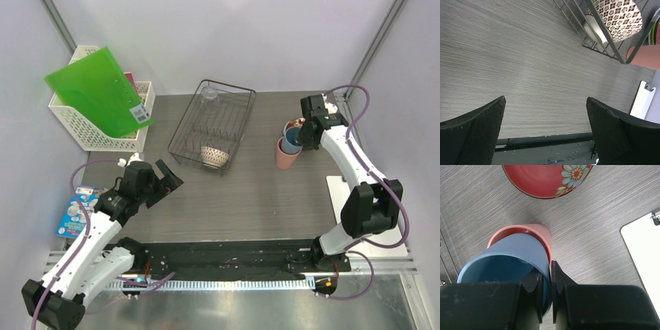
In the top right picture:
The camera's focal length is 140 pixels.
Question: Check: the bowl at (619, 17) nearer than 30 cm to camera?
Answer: yes

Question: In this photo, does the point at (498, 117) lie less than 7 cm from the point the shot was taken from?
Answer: no

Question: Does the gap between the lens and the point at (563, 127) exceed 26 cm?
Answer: yes

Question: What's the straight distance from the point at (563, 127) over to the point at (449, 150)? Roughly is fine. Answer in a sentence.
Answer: Between the point at (563, 127) and the point at (449, 150), the distance is 34 cm.

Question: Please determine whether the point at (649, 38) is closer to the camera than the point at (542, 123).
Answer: no

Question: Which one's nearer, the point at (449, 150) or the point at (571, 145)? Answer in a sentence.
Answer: In the comparison between the point at (449, 150) and the point at (571, 145), the closer to the camera is the point at (449, 150).

